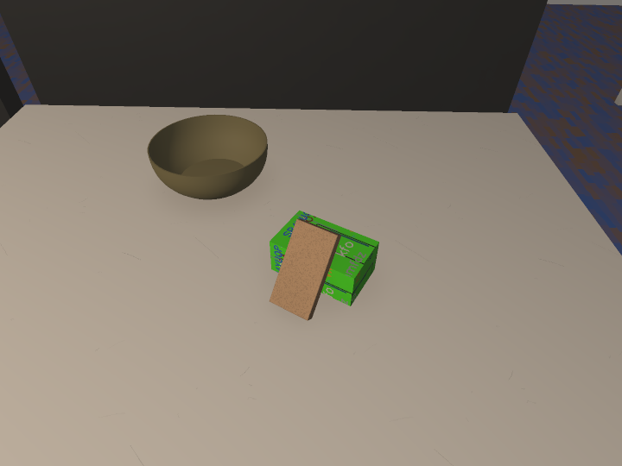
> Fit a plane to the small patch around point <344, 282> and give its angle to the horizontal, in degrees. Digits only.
90
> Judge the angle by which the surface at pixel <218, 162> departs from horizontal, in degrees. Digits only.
1
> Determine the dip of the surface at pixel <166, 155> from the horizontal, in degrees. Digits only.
63
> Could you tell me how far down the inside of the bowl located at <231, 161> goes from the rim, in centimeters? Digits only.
6.2
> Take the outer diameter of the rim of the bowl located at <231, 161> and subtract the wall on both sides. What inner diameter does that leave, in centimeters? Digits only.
16.8
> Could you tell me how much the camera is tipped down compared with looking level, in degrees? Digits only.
43
